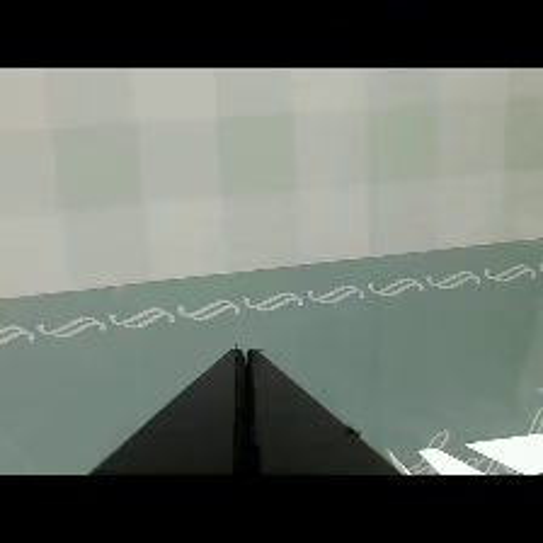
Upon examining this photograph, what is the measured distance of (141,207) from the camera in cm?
28.9

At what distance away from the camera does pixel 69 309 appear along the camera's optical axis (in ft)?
0.958

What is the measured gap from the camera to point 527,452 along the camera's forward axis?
14.32 inches

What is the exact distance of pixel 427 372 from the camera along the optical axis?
33.9 cm

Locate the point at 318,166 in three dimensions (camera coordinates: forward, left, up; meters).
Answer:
(0.302, -0.034, 0.060)

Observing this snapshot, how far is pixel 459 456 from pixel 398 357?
79 mm

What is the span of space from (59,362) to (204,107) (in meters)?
0.147

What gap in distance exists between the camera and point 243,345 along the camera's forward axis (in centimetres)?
31.4

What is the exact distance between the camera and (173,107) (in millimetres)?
282

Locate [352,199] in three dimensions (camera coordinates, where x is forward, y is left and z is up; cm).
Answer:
(30.9, -5.3, 4.3)

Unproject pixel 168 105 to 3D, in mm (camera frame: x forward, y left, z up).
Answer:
(282, 41, 85)

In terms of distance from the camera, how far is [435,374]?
340 millimetres

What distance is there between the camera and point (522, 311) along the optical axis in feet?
1.126

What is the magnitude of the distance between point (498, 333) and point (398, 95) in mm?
150

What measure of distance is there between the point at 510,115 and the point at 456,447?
19.5 cm

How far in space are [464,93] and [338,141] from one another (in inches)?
2.92

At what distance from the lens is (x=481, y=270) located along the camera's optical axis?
1.092 ft

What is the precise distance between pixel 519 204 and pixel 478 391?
11.2 cm
